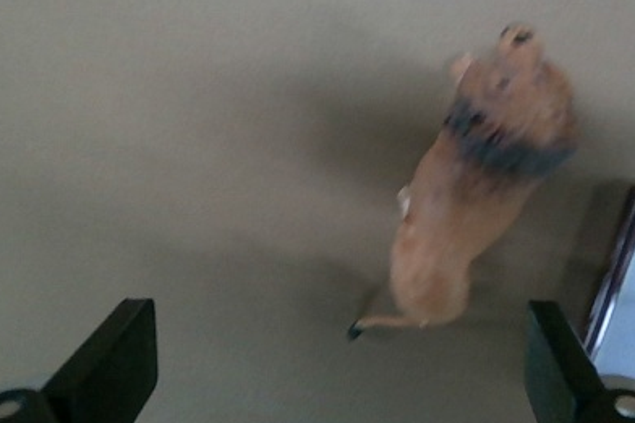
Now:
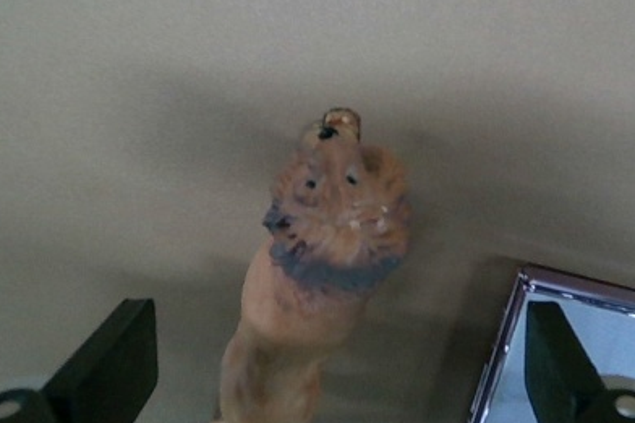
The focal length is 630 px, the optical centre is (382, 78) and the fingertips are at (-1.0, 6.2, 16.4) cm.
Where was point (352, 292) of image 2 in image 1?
[533, 176]
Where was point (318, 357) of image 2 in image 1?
[481, 247]
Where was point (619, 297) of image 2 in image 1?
out of view
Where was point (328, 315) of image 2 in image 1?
[505, 200]
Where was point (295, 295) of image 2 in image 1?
[476, 184]
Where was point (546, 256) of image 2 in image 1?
out of view
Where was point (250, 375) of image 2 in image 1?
[425, 260]
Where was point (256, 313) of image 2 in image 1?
[432, 206]
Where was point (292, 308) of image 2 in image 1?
[470, 197]
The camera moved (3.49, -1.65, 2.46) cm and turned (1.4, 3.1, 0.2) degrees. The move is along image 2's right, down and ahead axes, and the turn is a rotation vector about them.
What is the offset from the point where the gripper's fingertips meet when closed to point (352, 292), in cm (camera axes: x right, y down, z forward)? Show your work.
Match in image 1: (533, 176)
Lens distortion: small
Without the rotation = (533, 176) rotated by (-1.4, -3.1, -0.2) degrees = (498, 190)
Disparity in x = 498 − 352 = 146 px
Pixels from centre = 498 − 382 = 116 px
Depth = (focal length × move right − pixels from centre × move ahead) ÷ disparity = (630 × 3.49 − 116 × 2.46) ÷ 146 = (2198.7 − 285.36) ÷ 146 = 1913.34 ÷ 146 = 13.1 cm
Right of the camera = (x − centre x) × depth ÷ focal length = (352 − 382) × 13.1 ÷ 630 = -0.6 cm
Down from the camera = (y − centre y) × depth ÷ focal length = (292 − 78) × 13.1 ÷ 630 = 4.4 cm
Offset = (right, down, depth) − fingertips = (-0.6, 4.4, 13.1) − (-1.0, 6.2, 16.4) = (0.4, -1.8, -3.3) cm
If I closed now, would that point be between the fingertips? no
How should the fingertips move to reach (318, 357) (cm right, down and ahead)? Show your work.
Match in image 1: (481, 247)
Lens distortion: small
Without the rotation = (481, 247) rotated by (-1.4, -3.1, -0.2) degrees = (448, 262)
Disparity in x = 448 − 318 = 130 px
Pixels from centre = 448 − 382 = 66 px
Depth = (focal length × move right − pixels from centre × move ahead) ÷ disparity = (630 × 3.49 − 66 × 2.46) ÷ 130 = (2198.7 − 162.36) ÷ 130 = 2036.34 ÷ 130 = 15.7 cm
Right of the camera = (x − centre x) × depth ÷ focal length = (318 − 382) × 15.7 ÷ 630 = -1.6 cm
Down from the camera = (y − centre y) × depth ÷ focal length = (357 − 78) × 15.7 ÷ 630 = 7.0 cm
Offset = (right, down, depth) − fingertips = (-1.6, 7.0, 15.7) − (-1.0, 6.2, 16.4) = (-0.6, 0.8, -0.7) cm
If I closed now, would that point be between the fingertips? yes
